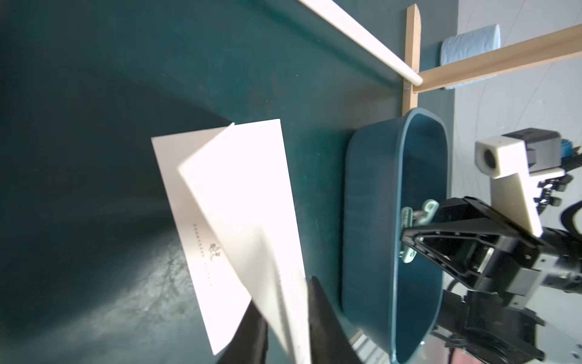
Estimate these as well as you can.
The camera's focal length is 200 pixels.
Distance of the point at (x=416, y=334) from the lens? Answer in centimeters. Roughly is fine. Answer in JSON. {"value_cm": 24}
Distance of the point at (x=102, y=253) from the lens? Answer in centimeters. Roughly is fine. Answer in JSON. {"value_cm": 10}
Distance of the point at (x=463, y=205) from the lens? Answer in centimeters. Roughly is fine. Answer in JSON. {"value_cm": 24}
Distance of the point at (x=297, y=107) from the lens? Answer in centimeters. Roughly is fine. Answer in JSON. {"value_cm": 18}
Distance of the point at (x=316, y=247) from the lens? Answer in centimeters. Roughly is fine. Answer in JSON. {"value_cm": 21}
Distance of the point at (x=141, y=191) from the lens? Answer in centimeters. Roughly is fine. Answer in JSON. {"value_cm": 11}
